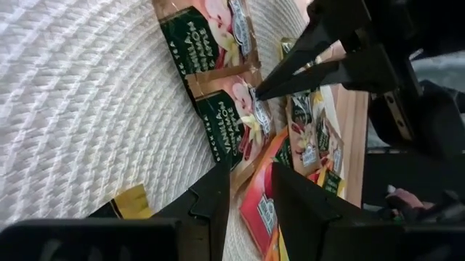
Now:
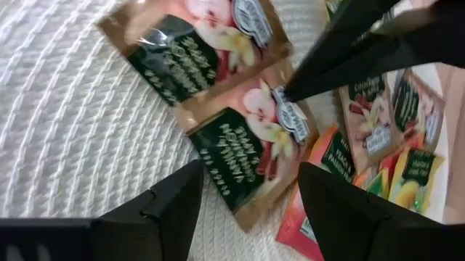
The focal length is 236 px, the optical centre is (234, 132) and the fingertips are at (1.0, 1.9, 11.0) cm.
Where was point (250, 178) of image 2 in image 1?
[234, 151]
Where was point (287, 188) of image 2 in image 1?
[254, 171]
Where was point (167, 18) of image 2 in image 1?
[191, 8]
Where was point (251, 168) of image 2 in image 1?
[235, 143]
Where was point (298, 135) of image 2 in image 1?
[265, 128]
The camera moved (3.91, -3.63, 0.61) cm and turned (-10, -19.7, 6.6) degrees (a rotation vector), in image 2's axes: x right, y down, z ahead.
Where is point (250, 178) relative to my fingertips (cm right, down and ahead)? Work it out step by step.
Same point in image 1: (234, 151)
Lens distortion: small
With the camera's turn undone = (234, 151) rotated by (10, 19.7, -6.6) degrees = (318, 104)
Parallax in y = 104 - 178 = -74 px
Pixels from centre = 104 - 132 = -28 px
Depth = (focal length * move down - pixels from centre * move ahead) / parallax = (236 * (-3.63) - (-28) * 0.61) / (-74) = (-856.68 - (-17.08)) / (-74) = -839.6 / (-74) = 11.3 cm
Right of the camera = (x - centre x) * depth / focal length = (250 - 234) * 11.3 / 236 = 0.8 cm
Down from the camera = (y - centre y) * depth / focal length = (178 - 132) * 11.3 / 236 = 2.2 cm
From the fingertips = (right, down, depth) - fingertips = (0.8, 2.2, 11.3) - (1.0, 1.9, 11.0) = (-0.2, 0.3, 0.3) cm
Would closing now pinch that exact spot? yes
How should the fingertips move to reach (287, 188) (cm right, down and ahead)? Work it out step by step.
Same point in image 1: (254, 171)
Lens distortion: small
With the camera's turn undone = (254, 171) rotated by (10, 19.7, -6.6) degrees = (343, 123)
Parallax in y = 123 - 188 = -65 px
Pixels from centre = 123 - 132 = -9 px
Depth = (focal length * move down - pixels from centre * move ahead) / parallax = (236 * (-3.63) - (-9) * 0.61) / (-65) = (-856.68 - (-5.49)) / (-65) = -851.19 / (-65) = 13.1 cm
Right of the camera = (x - centre x) * depth / focal length = (287 - 234) * 13.1 / 236 = 2.9 cm
Down from the camera = (y - centre y) * depth / focal length = (188 - 132) * 13.1 / 236 = 3.1 cm
From the fingertips = (right, down, depth) - fingertips = (2.9, 3.1, 13.1) - (1.0, 1.9, 11.0) = (1.9, 1.2, 2.1) cm
Would closing now pinch that exact spot? no
